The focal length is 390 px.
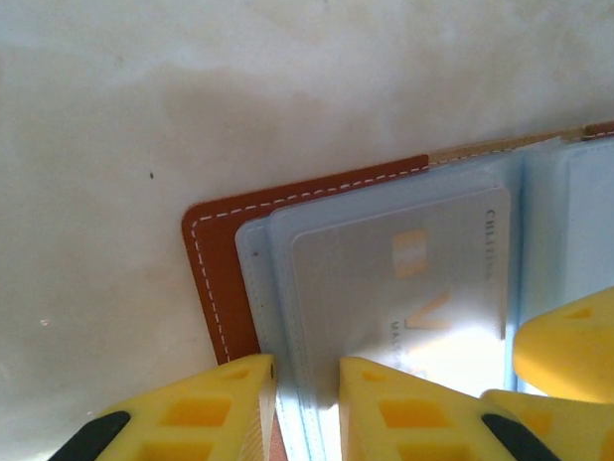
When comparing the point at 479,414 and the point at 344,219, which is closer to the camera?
the point at 479,414

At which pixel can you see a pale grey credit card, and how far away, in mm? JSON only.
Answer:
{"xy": [407, 272], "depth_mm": 95}

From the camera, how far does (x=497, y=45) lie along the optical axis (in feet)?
0.298

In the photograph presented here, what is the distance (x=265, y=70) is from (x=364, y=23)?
0.023 meters

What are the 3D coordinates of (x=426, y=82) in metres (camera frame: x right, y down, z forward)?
(0.027, -0.033, 0.088)

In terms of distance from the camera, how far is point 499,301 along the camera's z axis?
107 mm

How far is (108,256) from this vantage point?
0.253 ft

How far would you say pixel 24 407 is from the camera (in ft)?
0.266

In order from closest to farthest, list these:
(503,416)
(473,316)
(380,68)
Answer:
(503,416) < (380,68) < (473,316)

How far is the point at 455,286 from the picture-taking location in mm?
100

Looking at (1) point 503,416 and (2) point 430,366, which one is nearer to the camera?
(1) point 503,416

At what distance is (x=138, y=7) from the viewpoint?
0.215ft

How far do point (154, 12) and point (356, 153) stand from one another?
0.156 ft

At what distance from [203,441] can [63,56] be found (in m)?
0.066

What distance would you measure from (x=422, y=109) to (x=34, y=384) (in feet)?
0.340

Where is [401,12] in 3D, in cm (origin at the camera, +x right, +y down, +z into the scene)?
(2.0, -4.5, 8.1)

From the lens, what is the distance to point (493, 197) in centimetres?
9.8

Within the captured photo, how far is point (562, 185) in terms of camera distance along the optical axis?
0.102 m
